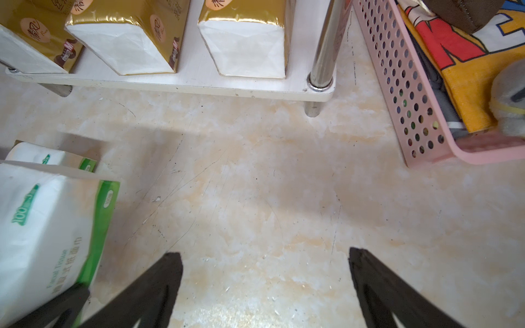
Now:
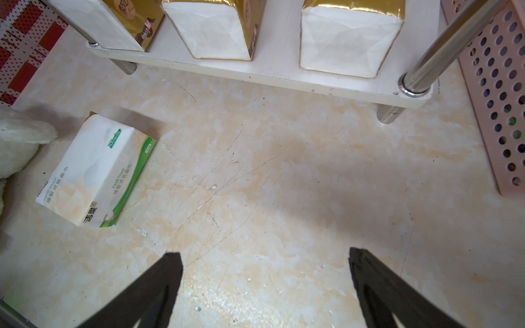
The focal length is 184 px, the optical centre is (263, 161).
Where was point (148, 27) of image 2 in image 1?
[69, 48]
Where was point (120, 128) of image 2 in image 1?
[49, 153]
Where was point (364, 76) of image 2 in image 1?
[277, 77]
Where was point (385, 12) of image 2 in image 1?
[266, 21]
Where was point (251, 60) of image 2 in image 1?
[175, 72]
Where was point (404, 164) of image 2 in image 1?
[329, 152]
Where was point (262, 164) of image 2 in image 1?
[203, 170]
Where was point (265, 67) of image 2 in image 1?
[190, 77]
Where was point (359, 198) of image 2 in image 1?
[293, 188]
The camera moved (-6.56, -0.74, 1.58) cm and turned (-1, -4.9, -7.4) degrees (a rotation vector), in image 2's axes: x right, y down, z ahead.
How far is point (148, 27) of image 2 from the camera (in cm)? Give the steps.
Match in image 1: (69, 48)
Lens distortion: small, but non-square pixels can throw off triangulation
Depth by eye ≈ 26.3 cm
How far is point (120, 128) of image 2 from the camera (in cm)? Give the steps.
Match in image 1: (49, 153)
Lens distortion: small
Without the rotation = (49, 153) rotated by (1, 4.9, 7.4) degrees = (85, 126)
Shift in x = 85 − 120 = -35 px
Pixels from centre = 85 − 263 = -178 px
Depth = (focal length × move right − pixels from centre × move ahead) / shift = (184 × (-6.56) − (-178) × 1.58) / (-35) = (-1207.04 − (-281.24)) / (-35) = -925.8 / (-35) = 26.5 cm
